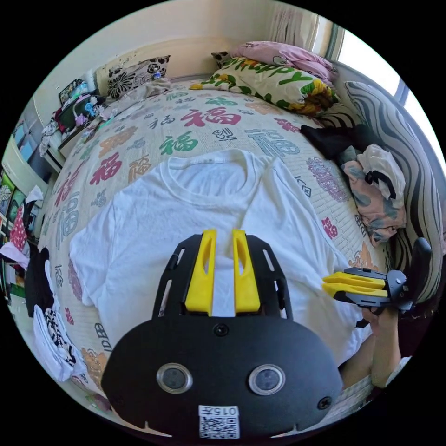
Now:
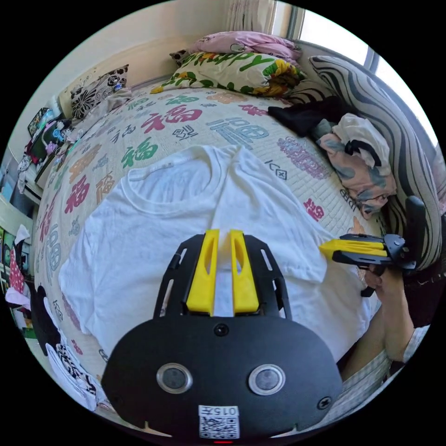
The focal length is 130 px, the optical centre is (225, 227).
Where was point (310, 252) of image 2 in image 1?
[320, 264]
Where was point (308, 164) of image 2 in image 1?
[331, 186]
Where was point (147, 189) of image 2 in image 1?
[185, 178]
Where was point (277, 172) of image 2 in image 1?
[303, 188]
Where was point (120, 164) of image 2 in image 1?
[157, 150]
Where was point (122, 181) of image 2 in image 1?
[161, 166]
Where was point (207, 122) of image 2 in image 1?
[245, 129]
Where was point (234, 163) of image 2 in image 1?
[268, 172]
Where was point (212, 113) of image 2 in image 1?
[249, 120]
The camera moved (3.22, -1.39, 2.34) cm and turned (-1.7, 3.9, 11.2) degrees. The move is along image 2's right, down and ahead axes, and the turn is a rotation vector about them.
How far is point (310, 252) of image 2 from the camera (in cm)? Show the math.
Same point in image 1: (320, 264)
Lens distortion: too large to triangulate
Estimated depth: about 19.4 cm
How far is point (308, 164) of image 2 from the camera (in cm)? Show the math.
Same point in image 1: (331, 186)
Lens distortion: too large to triangulate
Estimated depth: about 27.2 cm
